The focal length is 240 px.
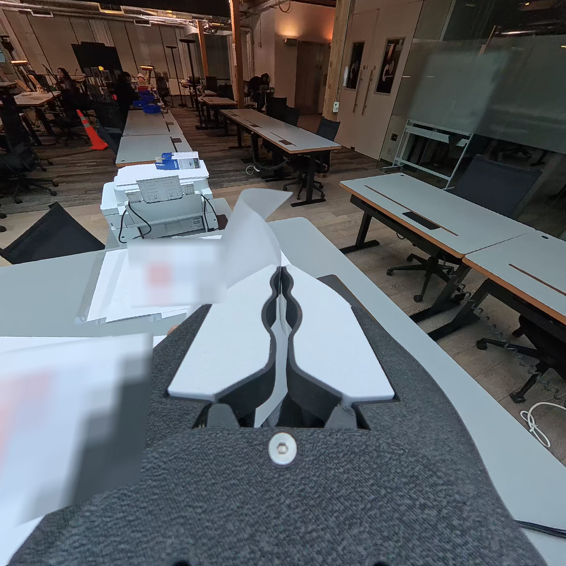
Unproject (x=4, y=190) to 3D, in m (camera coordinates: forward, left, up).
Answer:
(3.511, 4.113, 1.362)

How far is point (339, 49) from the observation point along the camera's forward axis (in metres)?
3.254

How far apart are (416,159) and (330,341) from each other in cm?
540.1

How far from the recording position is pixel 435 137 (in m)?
3.903

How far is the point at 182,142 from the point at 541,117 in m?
4.234

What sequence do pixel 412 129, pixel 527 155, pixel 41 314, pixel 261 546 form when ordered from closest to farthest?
1. pixel 261 546
2. pixel 41 314
3. pixel 527 155
4. pixel 412 129

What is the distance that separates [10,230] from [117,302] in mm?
3725

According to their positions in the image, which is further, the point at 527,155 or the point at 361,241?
the point at 527,155

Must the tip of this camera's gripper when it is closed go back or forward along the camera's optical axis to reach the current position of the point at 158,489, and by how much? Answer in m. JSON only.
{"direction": "back", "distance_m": 0.101}

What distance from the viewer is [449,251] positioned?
1420 mm

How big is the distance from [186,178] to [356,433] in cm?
144.0

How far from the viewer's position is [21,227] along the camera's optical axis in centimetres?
280.9

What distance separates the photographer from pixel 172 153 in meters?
1.341

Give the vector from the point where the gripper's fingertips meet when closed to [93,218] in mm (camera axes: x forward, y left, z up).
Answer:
(2900, 2435, 814)

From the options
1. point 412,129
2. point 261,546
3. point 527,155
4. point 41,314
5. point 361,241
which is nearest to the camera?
point 261,546

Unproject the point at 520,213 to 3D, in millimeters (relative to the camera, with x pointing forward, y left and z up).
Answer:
(3295, -3299, 959)

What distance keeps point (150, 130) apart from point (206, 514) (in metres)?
4.449

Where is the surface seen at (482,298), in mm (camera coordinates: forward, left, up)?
(1630, -1367, -108)

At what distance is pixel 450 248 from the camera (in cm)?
140.8

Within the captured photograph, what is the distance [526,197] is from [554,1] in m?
1.905

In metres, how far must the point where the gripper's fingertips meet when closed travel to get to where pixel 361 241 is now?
2.677

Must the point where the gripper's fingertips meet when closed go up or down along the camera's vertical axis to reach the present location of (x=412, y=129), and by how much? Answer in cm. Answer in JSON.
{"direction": "up", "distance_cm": 267.3}

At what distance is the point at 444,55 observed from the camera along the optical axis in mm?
3378

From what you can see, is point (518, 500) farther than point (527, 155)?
No

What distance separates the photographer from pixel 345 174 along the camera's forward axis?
15.173 feet

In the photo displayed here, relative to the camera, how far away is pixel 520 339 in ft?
6.137

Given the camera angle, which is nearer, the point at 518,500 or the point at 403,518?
the point at 403,518
